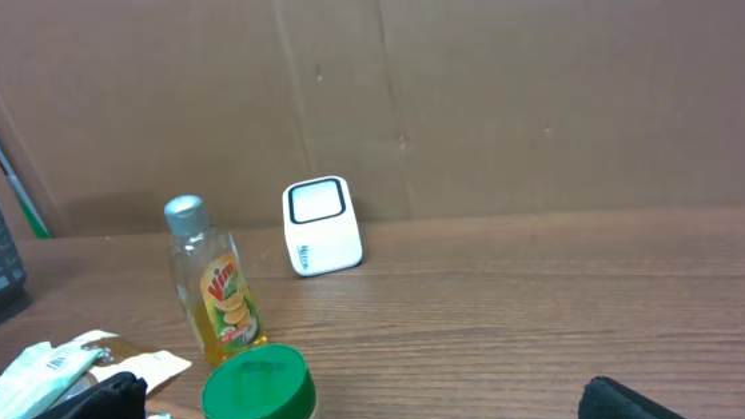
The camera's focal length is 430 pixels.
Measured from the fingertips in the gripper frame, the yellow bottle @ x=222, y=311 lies 13.4 cm to the left, 14.3 cm down and 24.3 cm forward.
